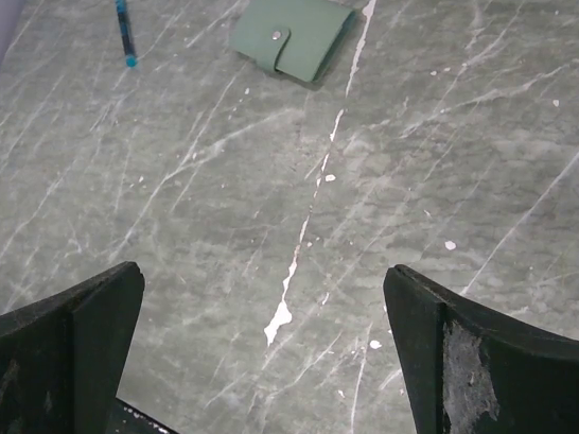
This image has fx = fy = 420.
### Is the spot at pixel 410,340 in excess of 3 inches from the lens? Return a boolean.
True

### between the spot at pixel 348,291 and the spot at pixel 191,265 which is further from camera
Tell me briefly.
Probably the spot at pixel 191,265.

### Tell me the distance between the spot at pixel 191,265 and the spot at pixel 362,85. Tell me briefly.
approx 9.0 inches

